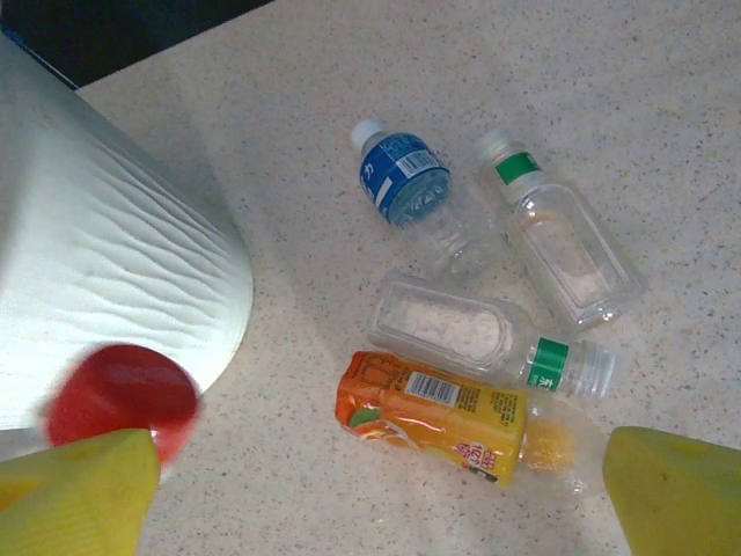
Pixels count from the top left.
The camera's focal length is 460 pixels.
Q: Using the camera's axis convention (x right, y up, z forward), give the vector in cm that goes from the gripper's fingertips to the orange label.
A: (2.5, -4.6, 20.4)
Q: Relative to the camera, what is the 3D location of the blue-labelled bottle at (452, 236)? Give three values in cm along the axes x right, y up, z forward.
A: (6.8, 3.9, 38.5)
